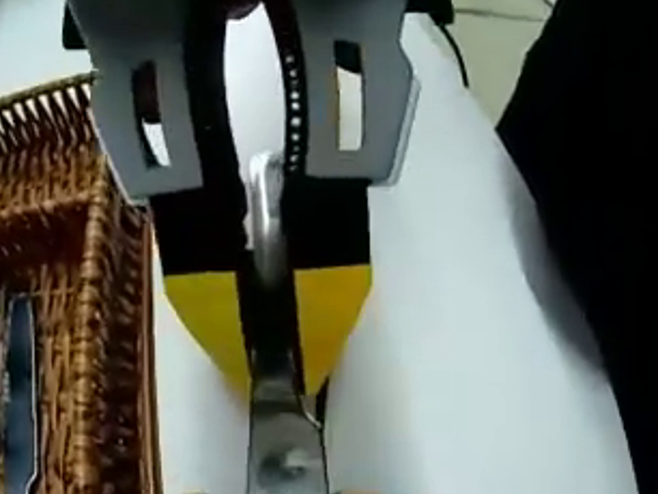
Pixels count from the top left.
Estimate depth: the spot at (82,314). Answer: 14.3 cm.
What's the distance between the spot at (336,1) and the spot at (340,445)? Answer: 16.2 cm.
what is distance of the spot at (489,205) to the camera Answer: 25.4 cm.
Please tell me the depth of the spot at (340,445) as seen from the camera. Answer: 17.7 cm.
From the camera, how far is the spot at (401,318)? Answer: 21.1 cm.
please estimate depth for the spot at (336,1) Answer: 9.6 cm.
Between the spot at (201,129) and the spot at (11,471), which is further from where the shot was taken? Answer: The spot at (11,471).
